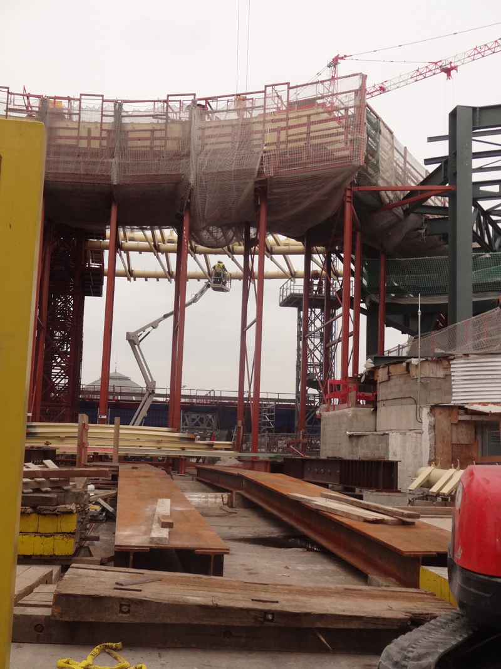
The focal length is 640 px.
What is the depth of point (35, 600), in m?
4.285
